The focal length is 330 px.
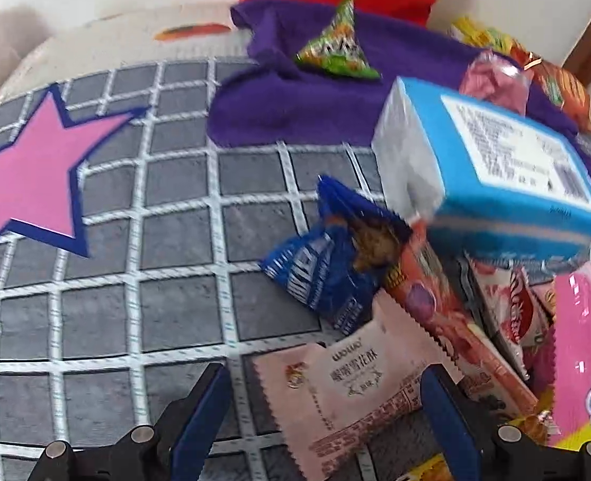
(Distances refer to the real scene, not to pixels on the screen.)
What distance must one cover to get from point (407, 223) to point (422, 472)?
10.8 cm

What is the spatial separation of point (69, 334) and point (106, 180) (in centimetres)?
9.0

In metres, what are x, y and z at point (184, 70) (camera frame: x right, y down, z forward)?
(-0.093, -0.142, 0.231)

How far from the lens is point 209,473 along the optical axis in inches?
3.82

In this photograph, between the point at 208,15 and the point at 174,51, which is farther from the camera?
the point at 208,15

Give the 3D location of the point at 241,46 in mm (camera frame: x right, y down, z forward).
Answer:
(-55, -187, 270)

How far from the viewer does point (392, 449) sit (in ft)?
0.36

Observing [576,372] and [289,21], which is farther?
[289,21]

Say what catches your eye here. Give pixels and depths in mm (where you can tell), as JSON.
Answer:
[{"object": "blue tissue pack", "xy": [491, 171], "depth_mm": 131}, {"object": "long pink-orange bar", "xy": [438, 319], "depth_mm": 126}, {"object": "pale pink snack packet", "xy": [348, 393], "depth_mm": 109}, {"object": "green triangular packet", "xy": [340, 49], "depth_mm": 224}, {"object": "pink star", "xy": [30, 181]}, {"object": "blue packet", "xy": [327, 266], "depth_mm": 136}]

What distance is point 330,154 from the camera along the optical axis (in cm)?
19.8

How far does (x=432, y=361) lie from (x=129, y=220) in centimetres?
15.8

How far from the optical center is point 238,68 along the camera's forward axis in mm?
240

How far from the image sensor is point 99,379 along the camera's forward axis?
0.11m

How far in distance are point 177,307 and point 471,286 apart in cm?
14.1

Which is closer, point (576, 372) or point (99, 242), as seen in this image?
point (576, 372)

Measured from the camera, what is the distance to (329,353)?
0.12 metres

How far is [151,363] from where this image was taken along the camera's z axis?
11.8cm

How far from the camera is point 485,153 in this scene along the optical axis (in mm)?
136
